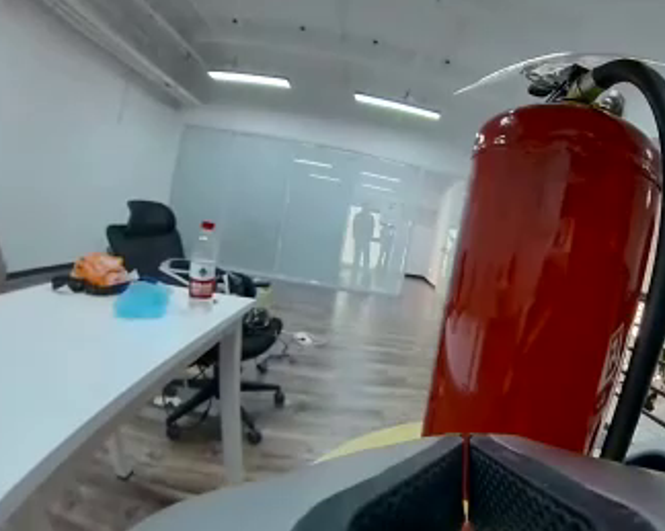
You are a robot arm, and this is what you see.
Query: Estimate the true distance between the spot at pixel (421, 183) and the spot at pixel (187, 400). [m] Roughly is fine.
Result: 5.1 meters
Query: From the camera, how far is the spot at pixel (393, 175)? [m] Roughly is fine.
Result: 5.5 meters
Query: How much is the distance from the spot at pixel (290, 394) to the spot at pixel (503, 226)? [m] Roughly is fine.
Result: 2.0 meters
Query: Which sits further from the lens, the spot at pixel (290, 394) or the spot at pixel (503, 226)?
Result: the spot at pixel (290, 394)
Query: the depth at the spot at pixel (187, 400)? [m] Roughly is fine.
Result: 1.5 meters
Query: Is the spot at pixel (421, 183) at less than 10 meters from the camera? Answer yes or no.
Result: yes
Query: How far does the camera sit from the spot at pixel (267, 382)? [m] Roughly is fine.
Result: 2.1 meters
